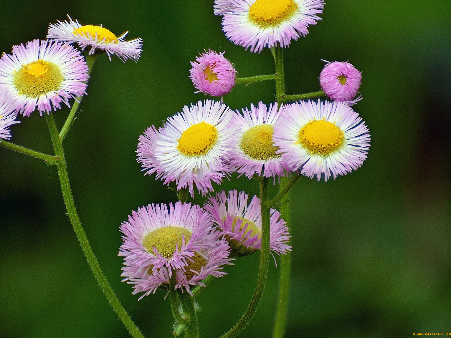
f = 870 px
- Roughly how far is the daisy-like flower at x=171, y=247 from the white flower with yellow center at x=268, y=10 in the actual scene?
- 0.056 m
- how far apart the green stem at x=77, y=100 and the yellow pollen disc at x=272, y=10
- 0.046 m
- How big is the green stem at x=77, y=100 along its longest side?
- 0.018 m
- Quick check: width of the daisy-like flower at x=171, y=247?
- 0.021 m
